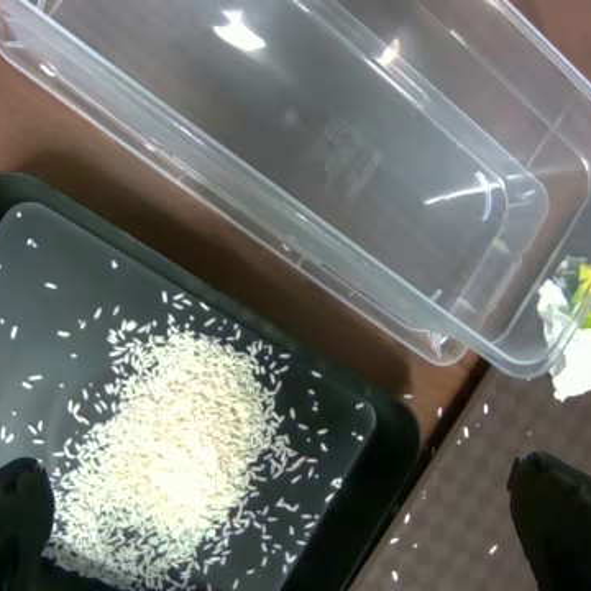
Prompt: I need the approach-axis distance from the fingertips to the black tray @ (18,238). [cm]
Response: 19.3 centimeters

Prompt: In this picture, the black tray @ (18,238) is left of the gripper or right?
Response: left

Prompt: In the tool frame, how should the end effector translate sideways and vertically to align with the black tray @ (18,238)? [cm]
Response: left by 13.5 centimeters, down by 2.4 centimeters

